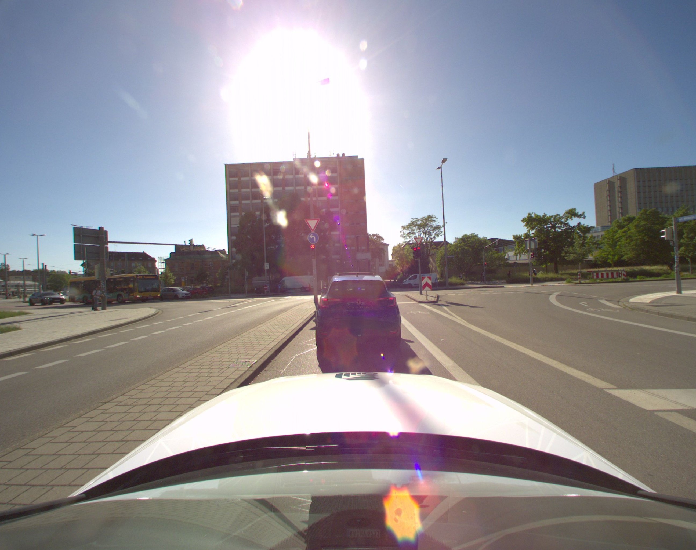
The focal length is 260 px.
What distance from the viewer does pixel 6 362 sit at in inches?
225

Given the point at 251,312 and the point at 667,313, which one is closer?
the point at 667,313

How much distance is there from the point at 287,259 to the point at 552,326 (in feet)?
158

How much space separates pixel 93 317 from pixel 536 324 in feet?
67.5

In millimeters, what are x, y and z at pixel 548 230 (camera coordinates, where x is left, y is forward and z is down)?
(-32765, 43611, -7176)

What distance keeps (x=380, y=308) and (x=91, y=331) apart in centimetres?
1023

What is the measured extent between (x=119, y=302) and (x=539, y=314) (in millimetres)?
36698

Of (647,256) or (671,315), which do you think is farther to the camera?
(647,256)

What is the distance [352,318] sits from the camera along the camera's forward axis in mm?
5153

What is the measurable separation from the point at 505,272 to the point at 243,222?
49723 mm

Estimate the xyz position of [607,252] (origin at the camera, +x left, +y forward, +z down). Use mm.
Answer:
(-44268, 45310, -3544)

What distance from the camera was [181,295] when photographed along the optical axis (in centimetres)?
3036

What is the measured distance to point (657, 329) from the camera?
648 centimetres

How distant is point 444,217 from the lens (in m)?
25.9

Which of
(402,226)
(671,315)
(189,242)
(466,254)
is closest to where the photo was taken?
(671,315)

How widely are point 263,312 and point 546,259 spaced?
49.5m

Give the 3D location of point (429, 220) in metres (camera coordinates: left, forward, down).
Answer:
(-19.48, 66.19, -13.42)

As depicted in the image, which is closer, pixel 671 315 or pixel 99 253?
pixel 671 315

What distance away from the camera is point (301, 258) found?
175 ft

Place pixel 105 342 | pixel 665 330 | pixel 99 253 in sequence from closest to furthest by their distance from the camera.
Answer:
pixel 665 330 < pixel 105 342 < pixel 99 253

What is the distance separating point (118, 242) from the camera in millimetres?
20680

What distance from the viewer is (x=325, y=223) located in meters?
56.4

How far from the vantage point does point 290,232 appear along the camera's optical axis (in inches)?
2034
